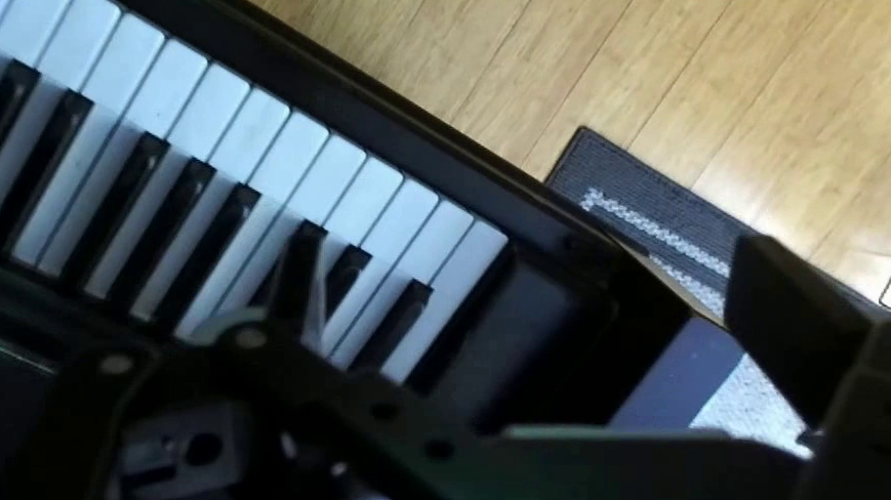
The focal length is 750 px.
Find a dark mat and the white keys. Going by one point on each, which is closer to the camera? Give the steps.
Dark mat: pixel (652, 209), depth ≈ 123.5 cm
White keys: pixel (169, 87), depth ≈ 37.8 cm
Depths: 37.8 < 123.5
Closer: white keys
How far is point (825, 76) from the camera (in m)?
1.233
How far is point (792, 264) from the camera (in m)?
0.139
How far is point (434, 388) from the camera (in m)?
0.438
